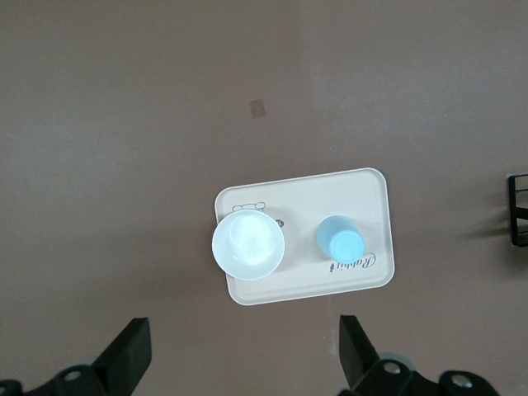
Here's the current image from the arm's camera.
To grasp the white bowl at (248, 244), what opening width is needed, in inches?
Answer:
4.7 in
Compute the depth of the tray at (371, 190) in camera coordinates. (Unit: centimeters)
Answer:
57.2 cm
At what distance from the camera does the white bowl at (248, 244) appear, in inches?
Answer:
22.3 in
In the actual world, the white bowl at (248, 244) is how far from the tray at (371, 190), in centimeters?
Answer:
24.0 cm
